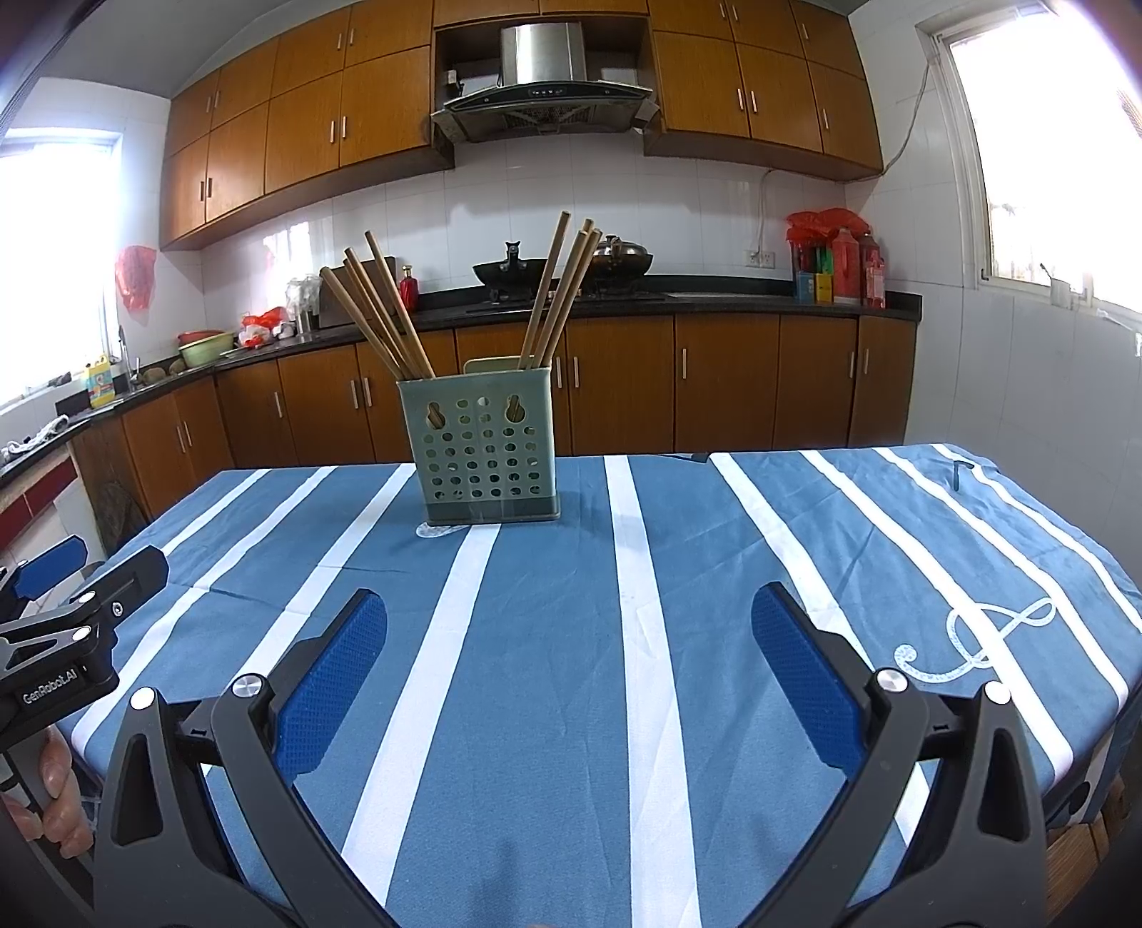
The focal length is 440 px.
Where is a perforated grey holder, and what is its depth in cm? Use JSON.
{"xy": [482, 468], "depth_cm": 39.2}
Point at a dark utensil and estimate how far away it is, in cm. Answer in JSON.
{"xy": [509, 278], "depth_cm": 155.4}
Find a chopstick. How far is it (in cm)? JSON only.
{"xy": [597, 233], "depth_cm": 28.2}
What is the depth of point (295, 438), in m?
1.56
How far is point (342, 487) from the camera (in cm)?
50.0
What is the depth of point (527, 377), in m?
0.36
